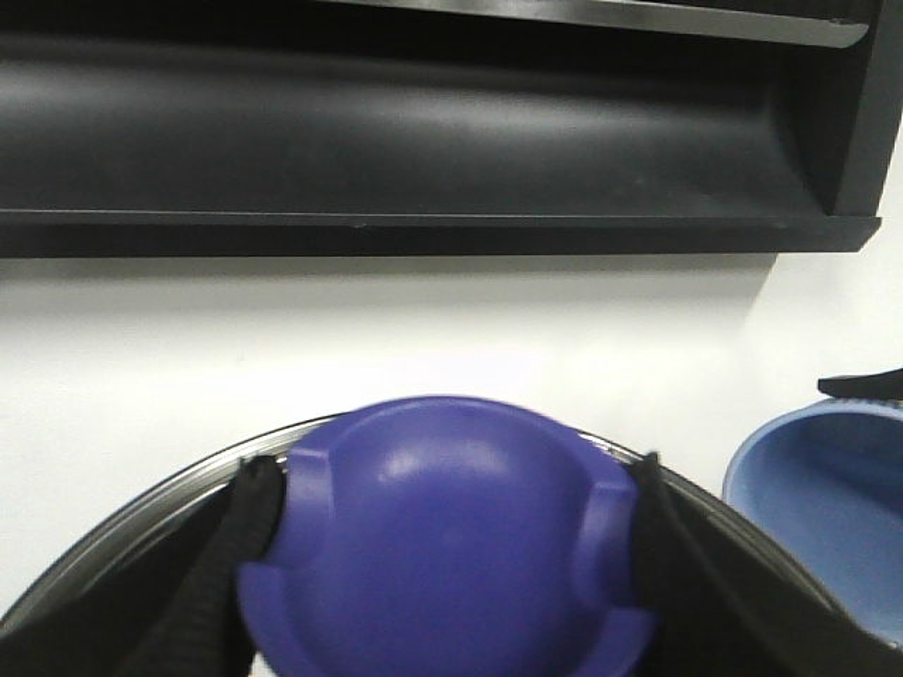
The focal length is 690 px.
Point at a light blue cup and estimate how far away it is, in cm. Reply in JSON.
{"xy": [816, 476], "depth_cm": 26.0}
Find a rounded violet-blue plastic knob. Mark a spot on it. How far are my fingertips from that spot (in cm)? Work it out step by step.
Where the fingertips would meet: at (449, 508), depth ≈ 11.6 cm
Rounded violet-blue plastic knob: at (453, 539), depth ≈ 11.2 cm
Forward = object depth - fingertip depth = 11.2 - 11.6 = -0.4 cm
Right of the fingertips ≈ 0.1 cm
Down from the fingertips ≈ 0.4 cm
Total distance = √(forward² + right² + down²) = √((-0.4)² + 0.1² + 0.4²) = 0.6 cm
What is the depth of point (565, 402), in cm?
48.1
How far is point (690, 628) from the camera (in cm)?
8.4
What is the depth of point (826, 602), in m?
0.233
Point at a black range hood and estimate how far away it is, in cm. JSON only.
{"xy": [330, 127], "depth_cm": 36.8}
